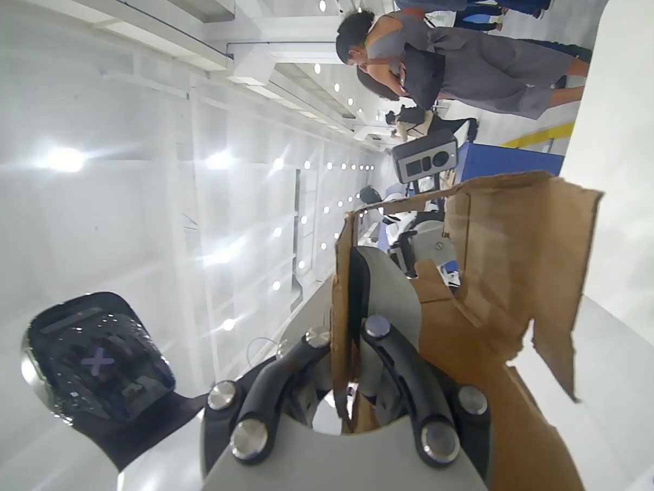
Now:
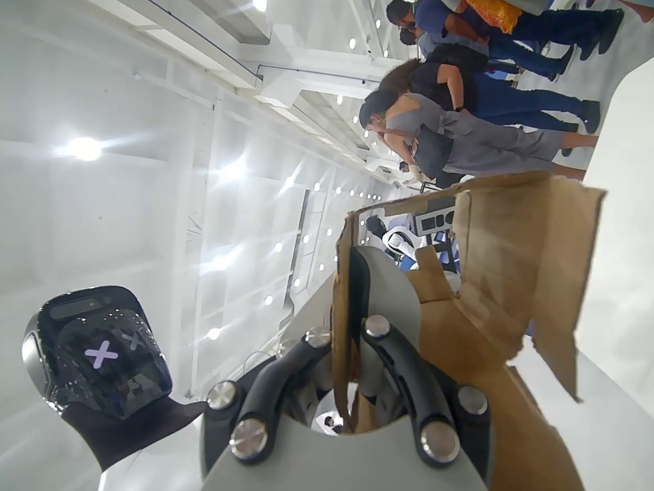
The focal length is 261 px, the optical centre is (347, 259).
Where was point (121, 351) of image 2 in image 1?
[118, 355]
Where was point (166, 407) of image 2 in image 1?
[173, 404]
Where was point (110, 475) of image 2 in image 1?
[126, 475]
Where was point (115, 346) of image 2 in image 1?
[112, 352]
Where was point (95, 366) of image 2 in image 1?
[94, 374]
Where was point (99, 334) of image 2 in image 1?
[95, 343]
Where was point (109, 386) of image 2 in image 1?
[111, 392]
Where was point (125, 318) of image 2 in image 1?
[119, 323]
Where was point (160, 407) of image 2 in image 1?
[166, 404]
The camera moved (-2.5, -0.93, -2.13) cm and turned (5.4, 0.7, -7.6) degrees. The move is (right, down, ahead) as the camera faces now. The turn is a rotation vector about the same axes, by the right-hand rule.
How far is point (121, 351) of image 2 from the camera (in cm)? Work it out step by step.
In image 1: (118, 355)
Lens distortion: too large to triangulate
Estimated depth ≈ 35.5 cm
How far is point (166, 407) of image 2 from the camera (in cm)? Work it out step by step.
In image 1: (173, 404)
Lens distortion: too large to triangulate
Estimated depth ≈ 36.6 cm
